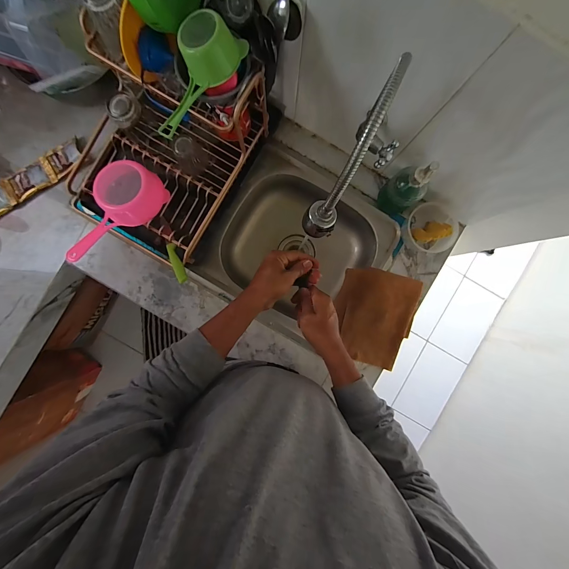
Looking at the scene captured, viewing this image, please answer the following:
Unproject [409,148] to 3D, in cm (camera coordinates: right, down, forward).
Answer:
(24.8, -26.8, 55.8)

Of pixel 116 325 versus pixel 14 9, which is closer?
pixel 14 9

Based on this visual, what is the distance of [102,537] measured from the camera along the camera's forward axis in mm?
178

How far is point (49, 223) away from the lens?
64.9cm

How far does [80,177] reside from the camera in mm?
601

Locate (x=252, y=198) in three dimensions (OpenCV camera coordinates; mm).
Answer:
(-81, -222, 724)

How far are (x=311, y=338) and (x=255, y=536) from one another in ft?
1.021

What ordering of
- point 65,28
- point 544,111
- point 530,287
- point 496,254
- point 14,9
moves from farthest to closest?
1. point 496,254
2. point 530,287
3. point 65,28
4. point 14,9
5. point 544,111

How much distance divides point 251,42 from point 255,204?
339mm

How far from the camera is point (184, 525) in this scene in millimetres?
195

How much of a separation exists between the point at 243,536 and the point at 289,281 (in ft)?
1.175

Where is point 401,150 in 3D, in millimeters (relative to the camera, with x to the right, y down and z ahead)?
(237, -271, 570)

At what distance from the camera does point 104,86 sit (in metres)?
0.640

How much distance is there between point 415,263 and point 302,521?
23.82 inches

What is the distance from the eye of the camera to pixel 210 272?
0.684 metres

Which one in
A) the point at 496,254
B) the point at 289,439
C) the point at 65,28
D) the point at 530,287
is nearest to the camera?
the point at 289,439

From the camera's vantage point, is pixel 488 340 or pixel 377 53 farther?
pixel 488 340

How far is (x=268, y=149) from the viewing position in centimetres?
65.1

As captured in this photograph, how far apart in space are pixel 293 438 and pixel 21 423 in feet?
4.090

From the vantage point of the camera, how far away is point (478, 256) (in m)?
1.426

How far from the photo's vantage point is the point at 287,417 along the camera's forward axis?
33.9 cm

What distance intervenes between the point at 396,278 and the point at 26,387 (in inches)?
51.42

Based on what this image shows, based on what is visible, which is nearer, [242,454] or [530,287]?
[242,454]
